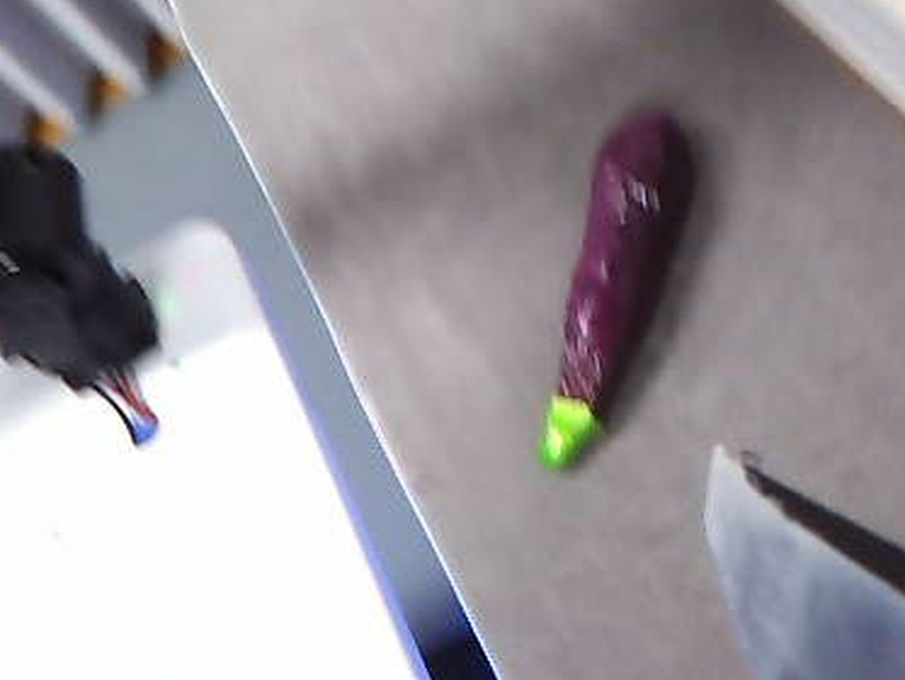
Question: whats the distance to the eggplant from the gripper fingers
Roughly is fine. Tell me briefly.
Answer: 36 cm away.

